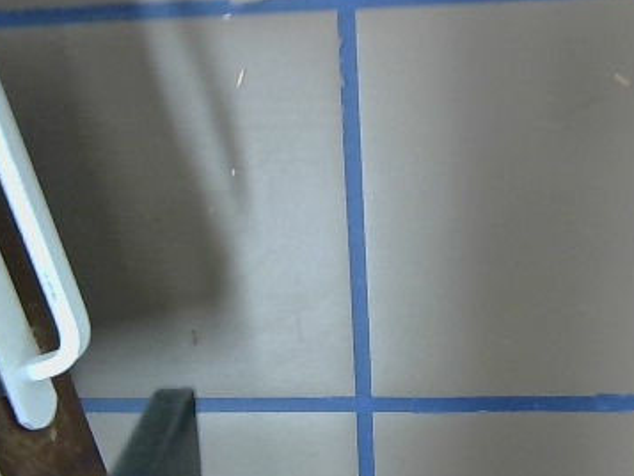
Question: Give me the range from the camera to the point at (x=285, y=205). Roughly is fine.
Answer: 47cm

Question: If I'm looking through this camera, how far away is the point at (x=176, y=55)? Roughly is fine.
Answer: 46cm

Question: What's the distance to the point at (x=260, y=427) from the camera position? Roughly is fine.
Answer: 51cm

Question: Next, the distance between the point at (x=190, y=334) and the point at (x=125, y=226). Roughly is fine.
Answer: 7cm

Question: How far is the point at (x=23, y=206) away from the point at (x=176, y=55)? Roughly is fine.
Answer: 16cm

